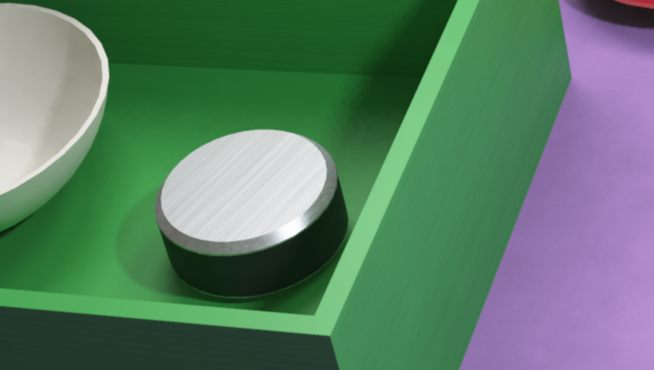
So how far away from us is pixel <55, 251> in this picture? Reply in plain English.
It's 1122 millimeters away.
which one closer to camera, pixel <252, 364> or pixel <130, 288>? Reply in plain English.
Pretty sure it's pixel <252, 364>.
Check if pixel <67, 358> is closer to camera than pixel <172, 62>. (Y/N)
Y
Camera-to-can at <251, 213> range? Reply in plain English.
Roughly 1059 millimeters.
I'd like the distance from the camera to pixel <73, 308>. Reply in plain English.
Close to 908 millimeters.
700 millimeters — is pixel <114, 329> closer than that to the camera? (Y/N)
N
